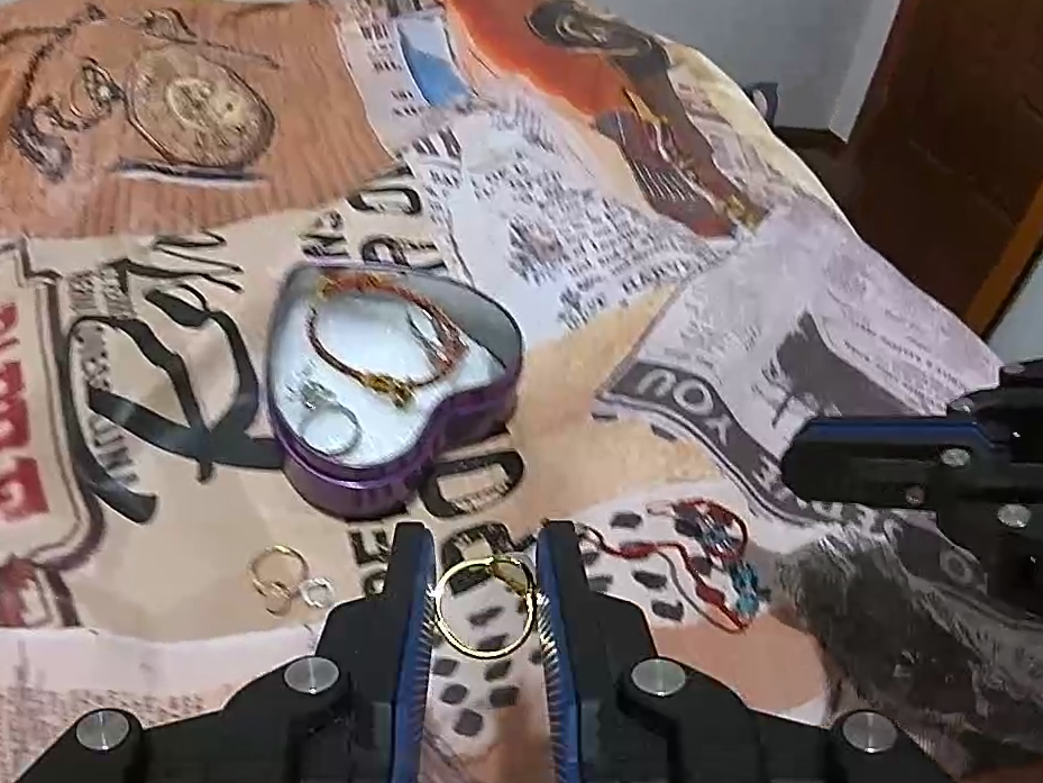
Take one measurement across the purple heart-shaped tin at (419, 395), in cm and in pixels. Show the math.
True span ≈ 9.4 cm
Endpoints: (267, 387), (514, 400)
Span in the image = √((514 − 267)² + (400 − 387)²) = 247 px
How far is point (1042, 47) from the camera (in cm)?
124.8
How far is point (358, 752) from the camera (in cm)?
7.0
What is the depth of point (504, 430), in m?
0.276
